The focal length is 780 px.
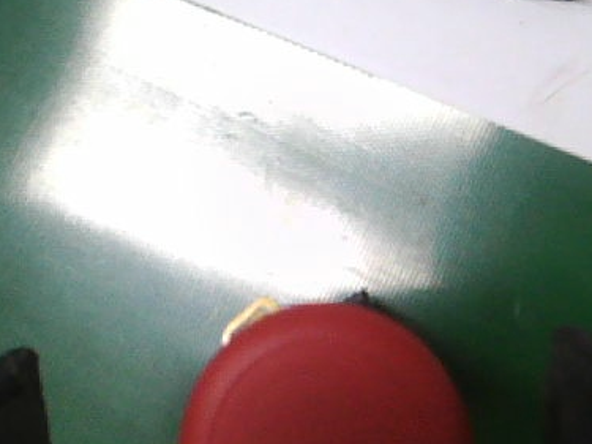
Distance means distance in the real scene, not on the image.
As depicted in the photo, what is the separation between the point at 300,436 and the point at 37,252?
9.4 cm

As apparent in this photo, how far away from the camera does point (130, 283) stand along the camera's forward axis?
0.182 m

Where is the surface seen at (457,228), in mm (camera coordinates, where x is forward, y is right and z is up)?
(174, 36, -1)

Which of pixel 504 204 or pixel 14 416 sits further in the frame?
pixel 504 204

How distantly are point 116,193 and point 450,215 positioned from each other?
79mm

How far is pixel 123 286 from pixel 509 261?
0.288ft

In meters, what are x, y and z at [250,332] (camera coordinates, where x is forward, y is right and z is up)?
(0.132, -0.008, -0.019)

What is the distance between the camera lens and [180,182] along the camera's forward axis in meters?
0.184

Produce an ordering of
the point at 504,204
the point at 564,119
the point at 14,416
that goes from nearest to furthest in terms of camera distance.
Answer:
the point at 14,416 < the point at 504,204 < the point at 564,119

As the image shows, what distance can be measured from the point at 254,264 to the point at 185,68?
0.051 metres

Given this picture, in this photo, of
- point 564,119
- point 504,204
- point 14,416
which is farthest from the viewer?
point 564,119

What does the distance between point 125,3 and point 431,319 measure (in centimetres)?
10.7

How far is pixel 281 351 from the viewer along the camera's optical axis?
4.96 inches

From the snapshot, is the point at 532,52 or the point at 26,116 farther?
the point at 532,52

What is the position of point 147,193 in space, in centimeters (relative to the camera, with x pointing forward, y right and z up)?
(18.5, -3.5, 0.7)

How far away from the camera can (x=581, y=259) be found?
17.0cm

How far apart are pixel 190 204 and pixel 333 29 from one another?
105 millimetres

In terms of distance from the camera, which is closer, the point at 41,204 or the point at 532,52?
the point at 41,204

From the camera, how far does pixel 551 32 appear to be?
0.250 meters

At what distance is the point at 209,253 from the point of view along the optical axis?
7.12 inches

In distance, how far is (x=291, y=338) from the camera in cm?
12.7

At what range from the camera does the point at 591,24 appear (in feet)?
0.817

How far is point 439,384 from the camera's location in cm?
12.7
